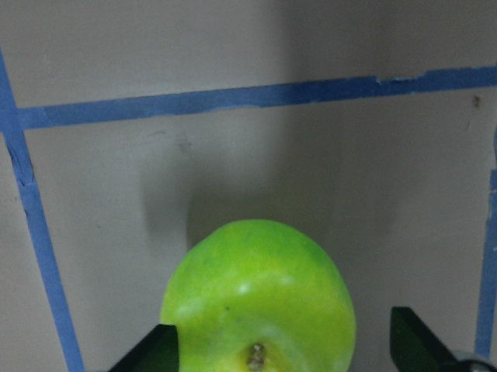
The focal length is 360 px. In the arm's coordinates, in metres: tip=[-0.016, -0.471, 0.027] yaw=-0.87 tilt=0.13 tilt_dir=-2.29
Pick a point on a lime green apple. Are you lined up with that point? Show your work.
Lime green apple: pixel (260, 297)
Where the gripper would land: (278, 316)
Offset right in the picture ≈ -0.008 m
Offset up in the picture ≈ 0.023 m
Picture right, in the arm's axes = (cos(yaw), sin(yaw)) = (cos(-0.87), sin(-0.87)) = (0.645, -0.764)
Picture up, in the arm's axes = (-sin(yaw), cos(yaw)) = (0.764, 0.645)
Move = offset right × picture right + offset up × picture up = -0.008 × (0.645, -0.764) + 0.023 × (0.764, 0.645) = (0.012, 0.021) m
Target = tip + move = (-0.016, -0.471) + (0.012, 0.021) = (-0.004, -0.450) m
Length of the move = √(0.012² + 0.021²) = 0.024 m
Lined up (within 0.02 m)? 0.024 ≥ 0.02, so no
